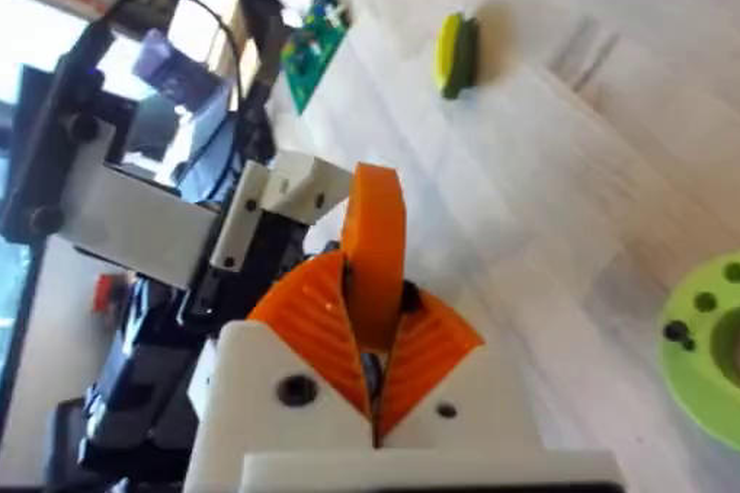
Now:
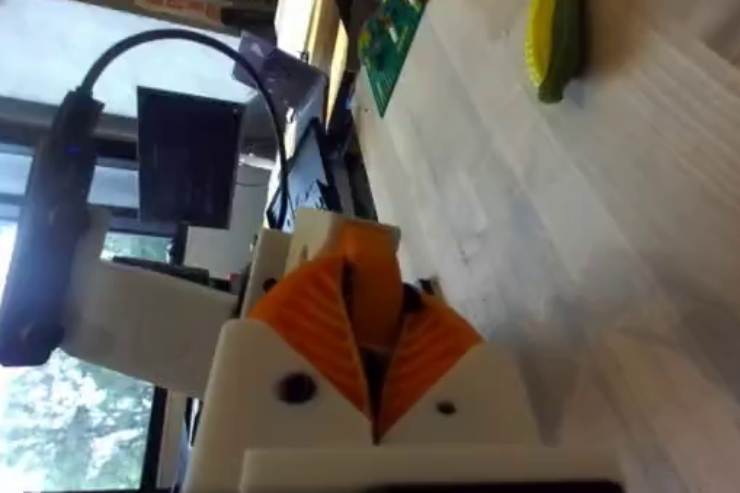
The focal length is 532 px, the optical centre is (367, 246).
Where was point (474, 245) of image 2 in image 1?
hidden
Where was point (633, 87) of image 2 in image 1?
[504, 95]
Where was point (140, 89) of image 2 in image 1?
[24, 69]
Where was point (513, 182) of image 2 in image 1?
[416, 162]
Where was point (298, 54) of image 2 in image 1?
[201, 62]
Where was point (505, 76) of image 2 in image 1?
[414, 86]
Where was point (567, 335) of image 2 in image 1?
[451, 262]
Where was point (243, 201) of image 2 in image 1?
hidden
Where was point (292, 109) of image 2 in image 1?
[190, 114]
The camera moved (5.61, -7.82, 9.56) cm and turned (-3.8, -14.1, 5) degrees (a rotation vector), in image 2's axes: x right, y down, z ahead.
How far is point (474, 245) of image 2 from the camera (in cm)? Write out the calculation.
In image 1: hidden, so can't triangulate
Estimated depth: about 43.2 cm
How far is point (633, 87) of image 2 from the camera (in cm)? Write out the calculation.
In image 1: (504, 95)
Lens distortion: small
Without the rotation = (504, 95) rotated by (3.8, 14.1, -5) degrees = (644, 19)
Shift in y = 19 - 87 = -68 px
Pixels from centre = 19 - 246 = -227 px
Depth = (focal length * move down - pixels from centre * move ahead) / shift = (532 * (-7.82) - (-227) * 9.56) / (-68) = (-4160.24 - (-2170.12)) / (-68) = -1990.12 / (-68) = 29.3 cm
